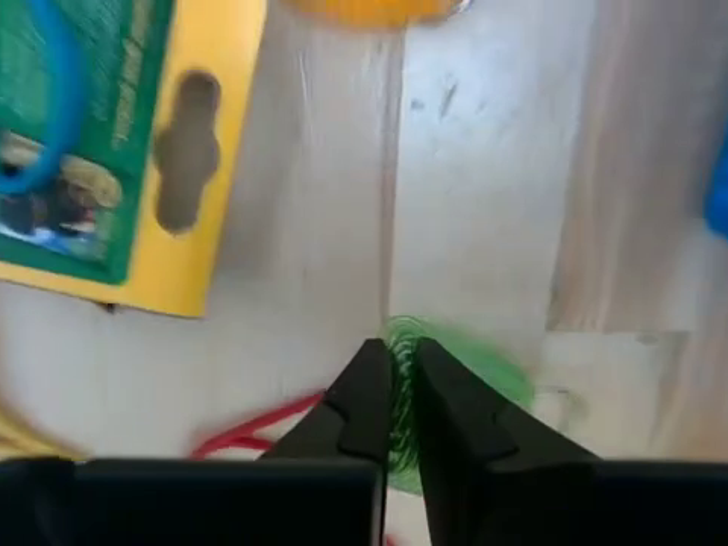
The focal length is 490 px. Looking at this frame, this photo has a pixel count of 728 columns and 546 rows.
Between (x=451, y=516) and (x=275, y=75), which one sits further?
(x=275, y=75)

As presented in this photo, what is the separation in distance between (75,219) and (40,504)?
7.8 cm

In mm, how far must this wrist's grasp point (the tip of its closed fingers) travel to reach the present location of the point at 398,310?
20

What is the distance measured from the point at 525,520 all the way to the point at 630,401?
11.5 cm

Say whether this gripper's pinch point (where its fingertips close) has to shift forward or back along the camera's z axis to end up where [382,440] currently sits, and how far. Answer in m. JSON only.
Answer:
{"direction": "back", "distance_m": 0.047}

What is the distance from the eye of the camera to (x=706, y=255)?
134 millimetres

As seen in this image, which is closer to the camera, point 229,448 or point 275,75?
point 275,75

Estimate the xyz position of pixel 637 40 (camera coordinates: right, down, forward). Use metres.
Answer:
(0.063, -0.054, 0.115)

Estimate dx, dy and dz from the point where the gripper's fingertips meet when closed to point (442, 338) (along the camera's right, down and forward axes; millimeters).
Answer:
(13, -2, 21)

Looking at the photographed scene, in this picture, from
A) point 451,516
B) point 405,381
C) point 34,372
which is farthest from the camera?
point 34,372

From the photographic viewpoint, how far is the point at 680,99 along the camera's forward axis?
0.120 m

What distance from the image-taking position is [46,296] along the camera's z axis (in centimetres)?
11.4

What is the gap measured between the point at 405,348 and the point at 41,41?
9.0 centimetres

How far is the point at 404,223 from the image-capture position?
120 millimetres

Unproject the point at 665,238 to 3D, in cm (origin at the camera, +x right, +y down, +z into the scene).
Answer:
(7.9, -0.9, 13.1)

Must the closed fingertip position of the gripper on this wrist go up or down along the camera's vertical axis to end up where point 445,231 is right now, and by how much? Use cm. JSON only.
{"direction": "up", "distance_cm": 2.9}

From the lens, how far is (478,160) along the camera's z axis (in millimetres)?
118

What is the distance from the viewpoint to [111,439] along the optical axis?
0.414 feet

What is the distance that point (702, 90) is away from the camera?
120 mm

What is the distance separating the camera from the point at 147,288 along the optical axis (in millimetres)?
104

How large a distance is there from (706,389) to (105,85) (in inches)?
6.87

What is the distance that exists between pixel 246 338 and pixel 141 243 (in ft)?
0.118

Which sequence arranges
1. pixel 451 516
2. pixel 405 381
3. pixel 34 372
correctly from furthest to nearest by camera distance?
pixel 34 372 → pixel 405 381 → pixel 451 516

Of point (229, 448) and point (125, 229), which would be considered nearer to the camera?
point (125, 229)

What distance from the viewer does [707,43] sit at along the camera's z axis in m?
0.117

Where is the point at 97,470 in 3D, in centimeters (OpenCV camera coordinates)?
(-1.9, 1.4, 3.4)

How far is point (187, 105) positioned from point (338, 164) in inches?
1.38
